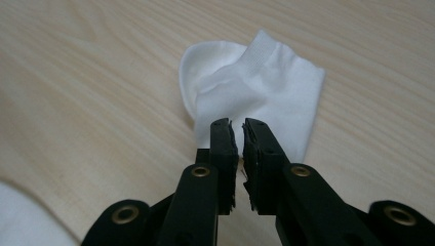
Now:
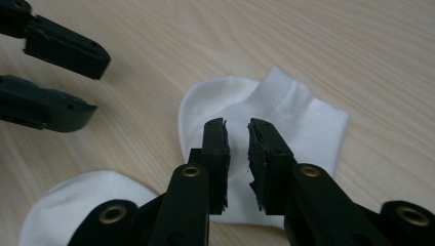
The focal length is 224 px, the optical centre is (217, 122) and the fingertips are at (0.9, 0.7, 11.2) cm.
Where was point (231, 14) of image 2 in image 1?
[107, 5]
